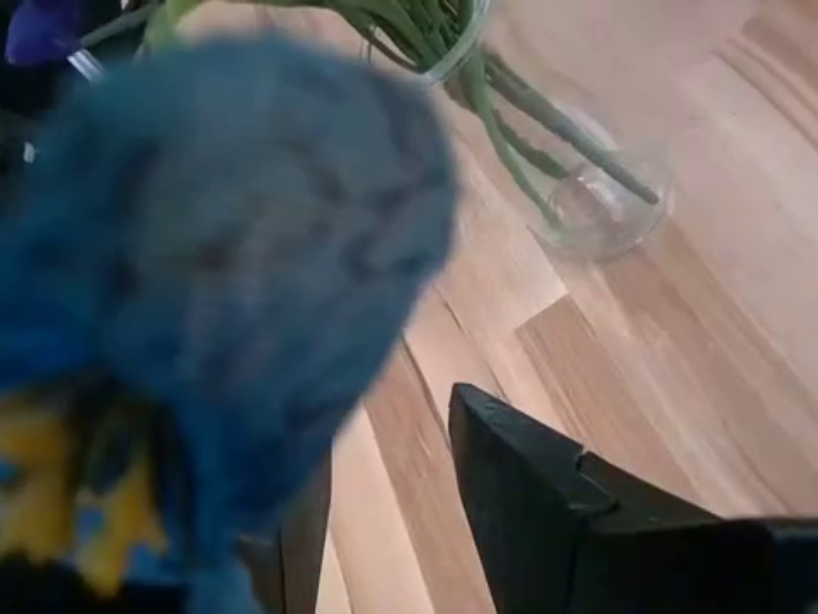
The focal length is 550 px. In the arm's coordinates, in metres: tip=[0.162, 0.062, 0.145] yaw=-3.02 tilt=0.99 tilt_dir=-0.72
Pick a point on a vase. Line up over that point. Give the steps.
Vase: at (592, 195)
Spot straight below the gripper: (665, 444)
Offset right in the picture ≈ -0.013 m
Offset up in the picture ≈ 0.114 m
Picture right, in the arm's axes = (cos(yaw), sin(yaw)) = (cos(-3.02), sin(-3.02)) = (-0.993, -0.121)
Picture up, in the arm's axes = (-sin(yaw), cos(yaw)) = (0.121, -0.993)
Move = offset right × picture right + offset up × picture up = -0.013 × (-0.993, -0.121) + 0.114 × (0.121, -0.993) = (0.027, -0.112) m
Target = tip + move = (0.162, 0.062) + (0.027, -0.112) = (0.189, -0.050) m
Length of the move = √(0.027² + (-0.112)²) = 0.115 m
Lined up to begin with (within 0.02 m)? 0.115 ≥ 0.02, so no
